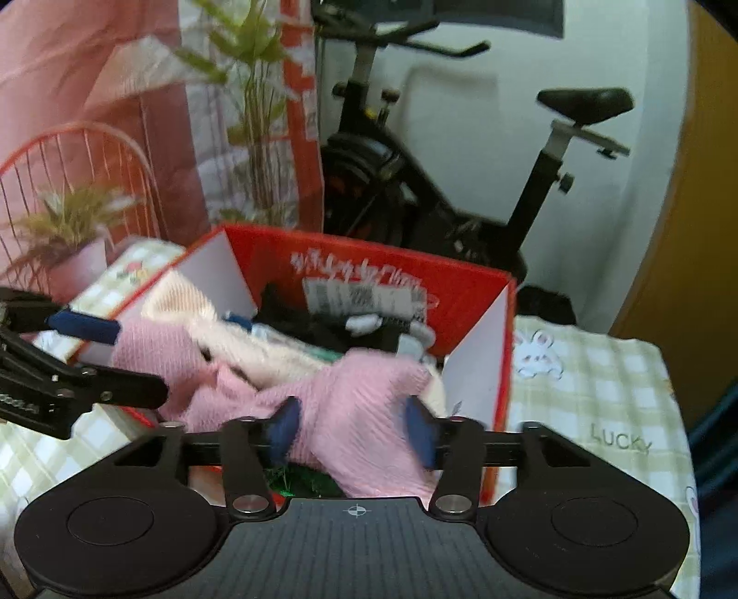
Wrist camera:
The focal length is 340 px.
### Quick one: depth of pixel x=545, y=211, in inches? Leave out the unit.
39.0

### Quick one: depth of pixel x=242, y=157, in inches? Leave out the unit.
29.5

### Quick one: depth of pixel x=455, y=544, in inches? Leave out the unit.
1.8

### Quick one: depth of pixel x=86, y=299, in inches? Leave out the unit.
18.6

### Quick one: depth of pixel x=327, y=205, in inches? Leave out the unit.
45.3

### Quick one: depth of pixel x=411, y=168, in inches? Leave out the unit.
36.5

